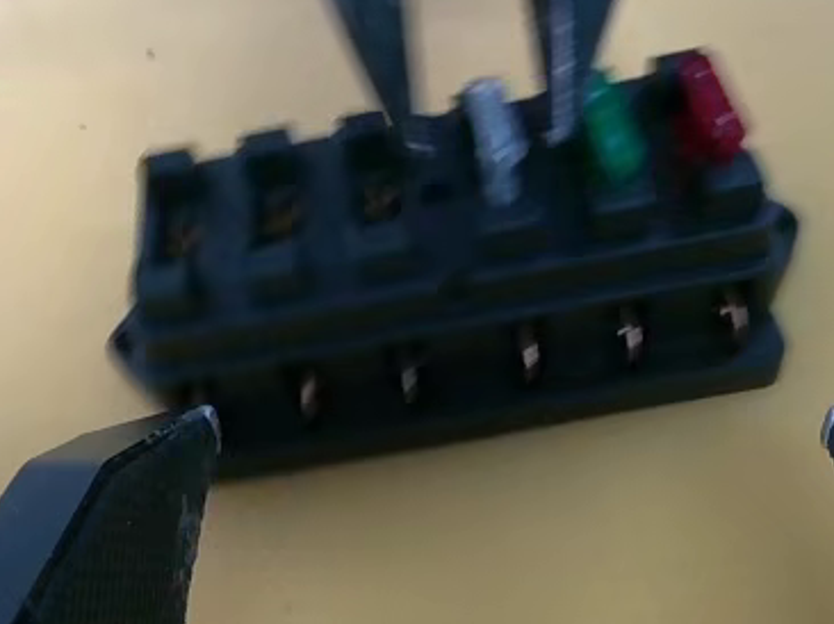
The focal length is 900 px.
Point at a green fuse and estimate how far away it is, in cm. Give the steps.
Location: (616, 144)
Edges: (589, 81), (632, 181)
Size in pixels = √((632 − 589)² + (181 − 81)²) = 109 px
Actual size ≈ 1.5 cm
Depth = focal length × actual size ÷ size in pixels = 900 × 1.5 ÷ 109 = 12.4 cm
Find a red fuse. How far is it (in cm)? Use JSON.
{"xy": [707, 128], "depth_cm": 11.8}
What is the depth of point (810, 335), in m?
0.136
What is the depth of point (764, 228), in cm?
11.6
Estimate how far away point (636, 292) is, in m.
0.119
